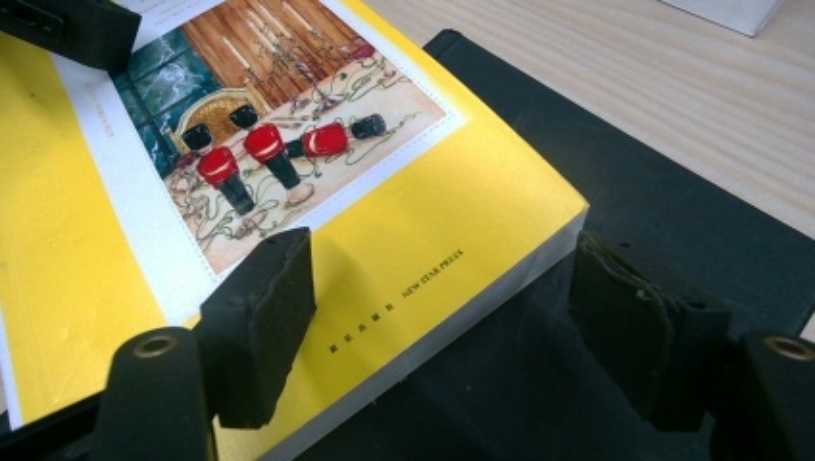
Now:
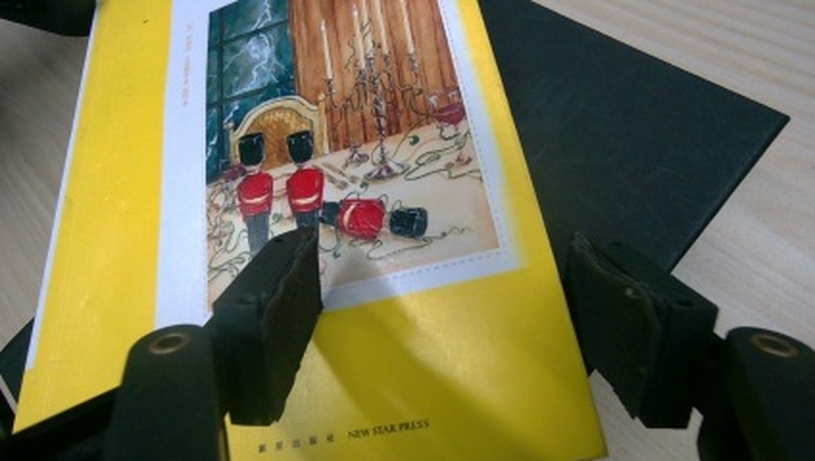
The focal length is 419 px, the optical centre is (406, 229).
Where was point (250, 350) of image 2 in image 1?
on the gripper
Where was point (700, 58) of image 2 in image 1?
[719, 170]
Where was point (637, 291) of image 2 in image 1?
on the gripper
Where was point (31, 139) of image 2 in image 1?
out of view
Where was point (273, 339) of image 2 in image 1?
on the gripper
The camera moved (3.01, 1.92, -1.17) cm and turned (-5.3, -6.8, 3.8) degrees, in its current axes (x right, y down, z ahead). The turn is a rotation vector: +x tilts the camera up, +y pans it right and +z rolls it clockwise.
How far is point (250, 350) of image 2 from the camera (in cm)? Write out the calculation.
In image 1: it moves with the camera, so can't triangulate
Depth: about 6.4 cm
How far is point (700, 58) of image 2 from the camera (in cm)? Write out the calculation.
In image 1: (719, 170)
Lens distortion: small
Corrected for the turn = (719, 170) rotated by (5.3, 6.8, -3.8) degrees = (806, 96)
Shift in x = 806 - 700 = 106 px
Pixels from centre = 806 - 406 = 400 px
Depth = (focal length * move right - pixels from centre * move ahead) / shift = (419 * 3.01 - 400 * (-1.17)) / 106 = (1261.19 - (-468)) / 106 = 1729.19 / 106 = 16.3 cm
